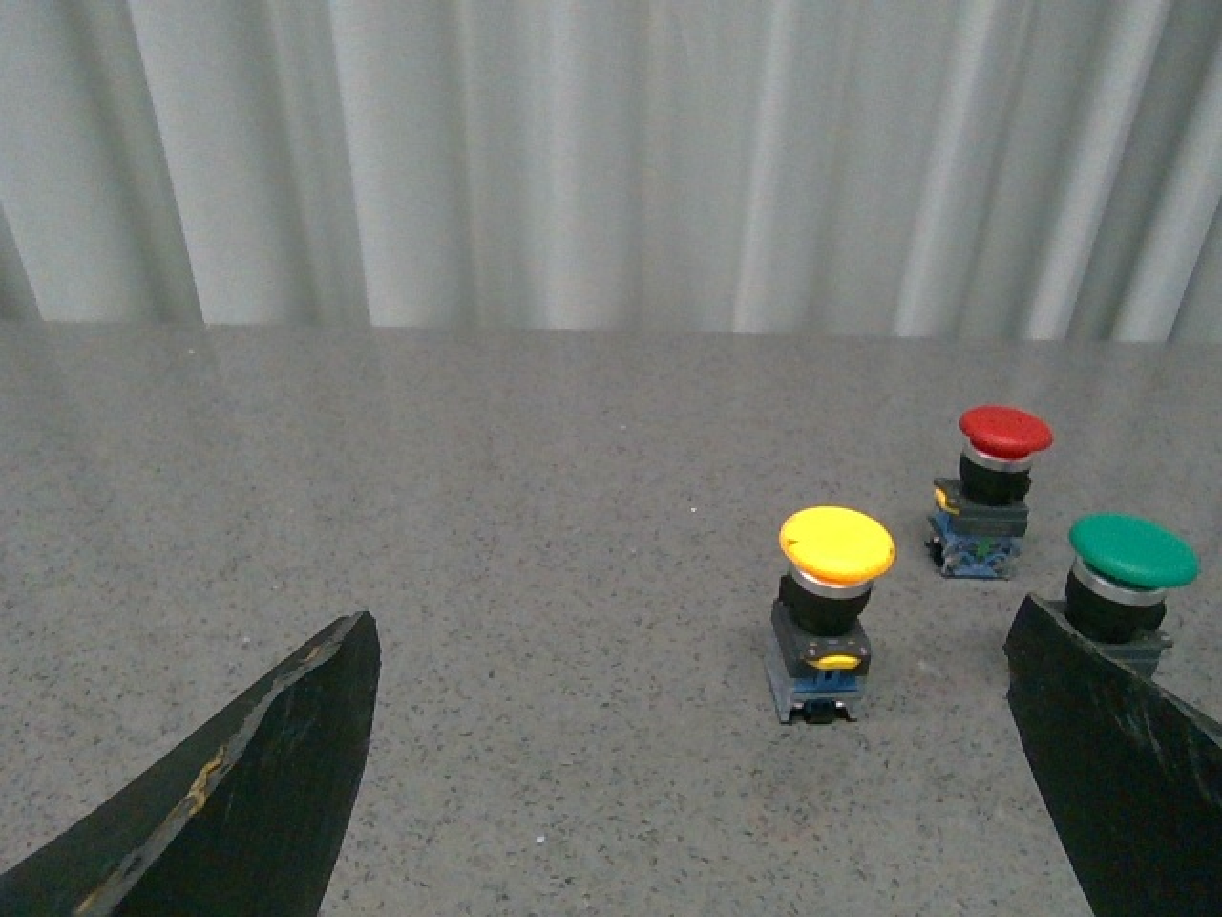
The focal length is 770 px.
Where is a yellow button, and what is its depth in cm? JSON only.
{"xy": [837, 545], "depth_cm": 25.9}
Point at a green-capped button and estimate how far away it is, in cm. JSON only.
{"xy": [1135, 553], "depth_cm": 24.8}
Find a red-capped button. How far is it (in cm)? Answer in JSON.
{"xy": [1003, 430], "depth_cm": 32.6}
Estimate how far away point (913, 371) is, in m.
0.599
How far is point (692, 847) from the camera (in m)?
0.235
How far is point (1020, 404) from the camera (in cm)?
54.1
